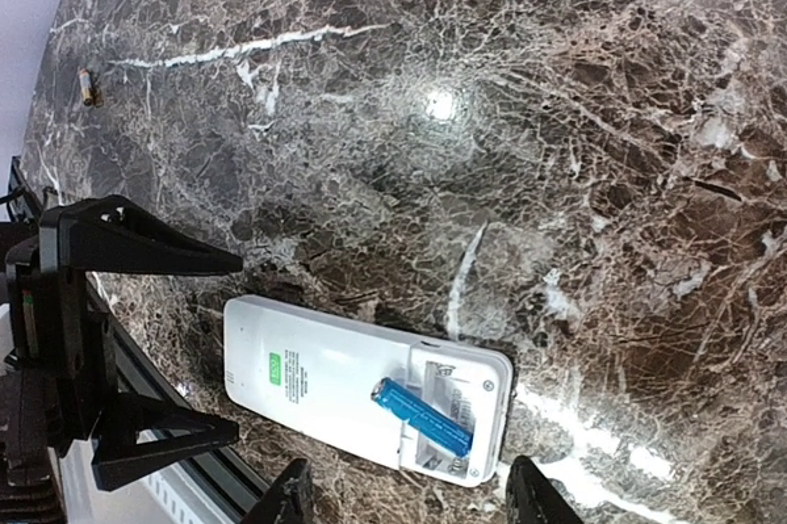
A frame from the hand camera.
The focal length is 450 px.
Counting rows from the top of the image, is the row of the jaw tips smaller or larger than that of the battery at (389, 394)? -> The row number is larger for the jaw tips.
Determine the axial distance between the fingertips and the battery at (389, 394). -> Looking down the gripper's axis, the fingertips are behind the battery at (389, 394) by 0.053 m.
